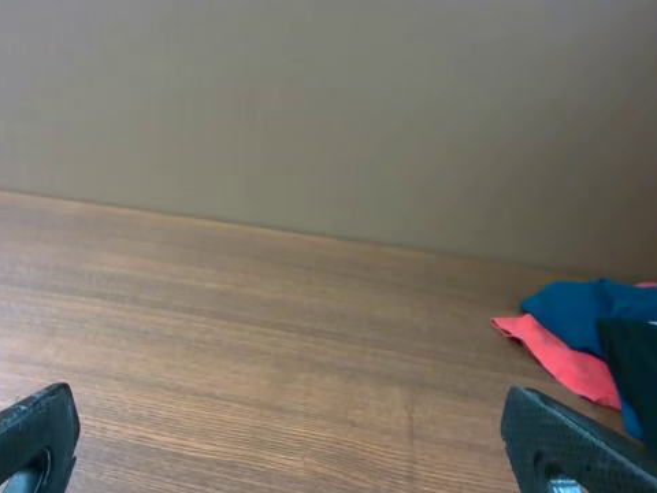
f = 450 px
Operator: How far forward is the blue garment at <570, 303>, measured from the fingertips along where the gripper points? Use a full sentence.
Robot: The along-axis distance from the fingertips to the blue garment at <570, 303> works out to 0.31 m.
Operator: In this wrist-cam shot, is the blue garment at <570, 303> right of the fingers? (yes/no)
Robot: Yes
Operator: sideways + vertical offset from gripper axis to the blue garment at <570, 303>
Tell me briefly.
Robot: Move the gripper 0.27 m right and 0.17 m down.
